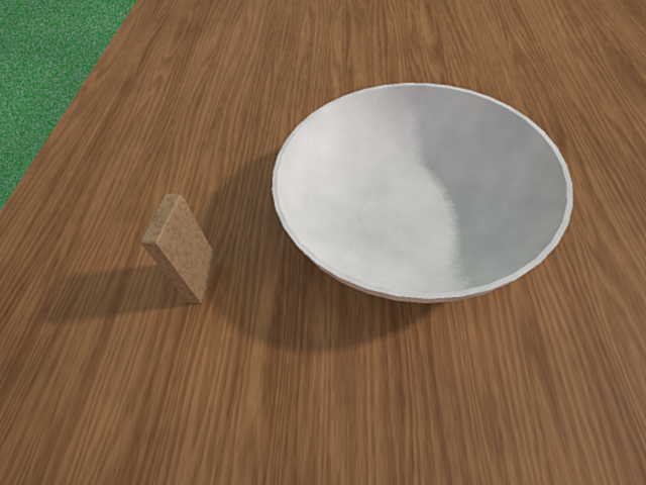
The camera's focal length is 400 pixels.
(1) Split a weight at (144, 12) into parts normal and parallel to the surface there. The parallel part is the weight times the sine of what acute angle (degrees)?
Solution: 0°
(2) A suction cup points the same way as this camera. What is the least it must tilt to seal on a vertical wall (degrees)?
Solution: 55°
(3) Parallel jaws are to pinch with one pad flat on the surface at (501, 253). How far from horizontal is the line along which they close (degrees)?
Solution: 51°
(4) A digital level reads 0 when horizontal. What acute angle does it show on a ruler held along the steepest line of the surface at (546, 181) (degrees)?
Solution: 62°
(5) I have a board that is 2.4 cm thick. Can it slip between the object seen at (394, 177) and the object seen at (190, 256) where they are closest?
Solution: yes
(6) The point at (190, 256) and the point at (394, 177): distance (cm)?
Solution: 15.9 cm
